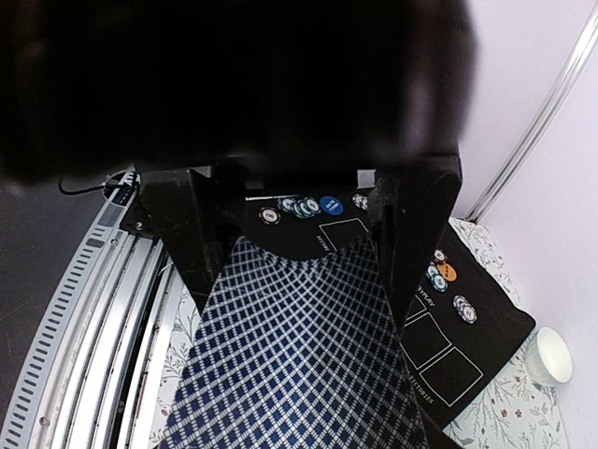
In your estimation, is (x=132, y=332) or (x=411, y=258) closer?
(x=411, y=258)

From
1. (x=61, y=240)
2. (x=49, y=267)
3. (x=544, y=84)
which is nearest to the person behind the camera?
(x=49, y=267)

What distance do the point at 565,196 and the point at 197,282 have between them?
29.87 inches

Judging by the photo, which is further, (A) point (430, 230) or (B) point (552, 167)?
(B) point (552, 167)

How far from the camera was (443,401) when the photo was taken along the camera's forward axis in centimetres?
37.3

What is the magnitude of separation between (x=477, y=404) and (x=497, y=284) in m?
0.30

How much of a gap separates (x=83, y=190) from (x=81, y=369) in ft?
1.04

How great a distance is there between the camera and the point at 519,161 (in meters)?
0.67

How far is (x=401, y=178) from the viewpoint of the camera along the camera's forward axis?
0.263ft

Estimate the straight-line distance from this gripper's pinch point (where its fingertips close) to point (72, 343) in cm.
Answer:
35.9

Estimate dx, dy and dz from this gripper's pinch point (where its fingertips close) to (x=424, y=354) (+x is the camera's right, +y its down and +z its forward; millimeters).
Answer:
(190, 151, 343)

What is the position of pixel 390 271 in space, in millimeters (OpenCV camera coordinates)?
(27, 14, 91)

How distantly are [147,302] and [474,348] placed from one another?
518mm

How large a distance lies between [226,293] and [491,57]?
2.325 feet

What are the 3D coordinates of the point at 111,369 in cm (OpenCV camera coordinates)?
(-22.2, 17.2, 30.2)

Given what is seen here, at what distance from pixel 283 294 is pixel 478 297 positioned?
23.91 inches

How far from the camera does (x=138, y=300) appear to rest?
14.77 inches

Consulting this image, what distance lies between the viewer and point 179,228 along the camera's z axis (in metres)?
0.09

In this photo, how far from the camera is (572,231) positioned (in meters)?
0.50

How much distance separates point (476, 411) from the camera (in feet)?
1.26

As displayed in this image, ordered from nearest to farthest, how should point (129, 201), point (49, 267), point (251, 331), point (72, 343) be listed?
point (251, 331)
point (72, 343)
point (49, 267)
point (129, 201)

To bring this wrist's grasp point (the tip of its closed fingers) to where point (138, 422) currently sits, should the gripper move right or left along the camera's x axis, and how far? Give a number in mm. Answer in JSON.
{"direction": "left", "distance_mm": 180}

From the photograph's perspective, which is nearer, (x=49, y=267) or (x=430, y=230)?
(x=430, y=230)

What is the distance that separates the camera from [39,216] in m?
0.40

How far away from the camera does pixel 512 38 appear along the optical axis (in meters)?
0.49

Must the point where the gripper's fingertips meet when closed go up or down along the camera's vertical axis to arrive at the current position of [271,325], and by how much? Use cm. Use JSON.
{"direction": "up", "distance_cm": 2.6}

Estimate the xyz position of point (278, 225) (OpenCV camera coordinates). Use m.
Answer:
(-0.037, 0.005, 0.547)
